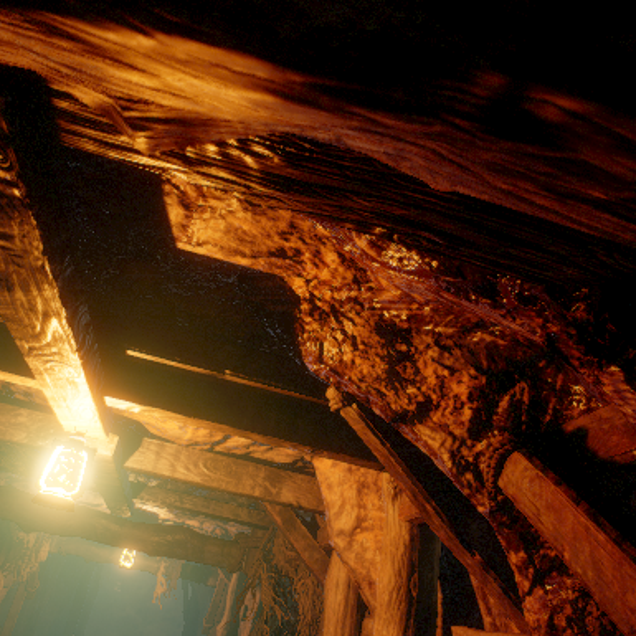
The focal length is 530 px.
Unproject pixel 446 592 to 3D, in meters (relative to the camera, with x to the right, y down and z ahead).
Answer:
(0.78, 1.68, 3.19)

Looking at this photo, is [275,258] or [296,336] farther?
[296,336]

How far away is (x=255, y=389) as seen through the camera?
276 cm

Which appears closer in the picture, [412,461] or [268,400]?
[412,461]

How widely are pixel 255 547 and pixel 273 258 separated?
5040 millimetres

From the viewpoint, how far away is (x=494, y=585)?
2.40m

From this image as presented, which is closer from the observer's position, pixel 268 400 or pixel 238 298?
pixel 238 298

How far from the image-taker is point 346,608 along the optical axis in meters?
3.76

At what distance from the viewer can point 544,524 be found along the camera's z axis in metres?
1.68

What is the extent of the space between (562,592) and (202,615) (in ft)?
61.5

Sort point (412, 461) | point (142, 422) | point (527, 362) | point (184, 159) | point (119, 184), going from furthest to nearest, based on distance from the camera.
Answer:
point (142, 422) → point (412, 461) → point (527, 362) → point (119, 184) → point (184, 159)

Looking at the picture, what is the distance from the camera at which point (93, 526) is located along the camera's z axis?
19.8 feet

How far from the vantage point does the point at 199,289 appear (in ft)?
8.71

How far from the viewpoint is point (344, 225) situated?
1422mm

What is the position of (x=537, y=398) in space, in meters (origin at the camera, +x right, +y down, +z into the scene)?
(0.84, 0.32, 2.09)

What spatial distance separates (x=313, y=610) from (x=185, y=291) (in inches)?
137

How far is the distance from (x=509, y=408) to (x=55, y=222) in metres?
1.77

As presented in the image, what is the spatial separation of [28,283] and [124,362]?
1.23m

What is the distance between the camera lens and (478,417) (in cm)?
219

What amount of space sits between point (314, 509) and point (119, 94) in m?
4.29

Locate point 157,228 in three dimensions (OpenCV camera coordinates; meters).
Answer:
(-0.67, -0.37, 2.19)

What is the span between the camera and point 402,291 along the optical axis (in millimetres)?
2148

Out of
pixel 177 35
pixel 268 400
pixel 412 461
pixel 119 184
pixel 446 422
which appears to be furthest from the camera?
pixel 268 400
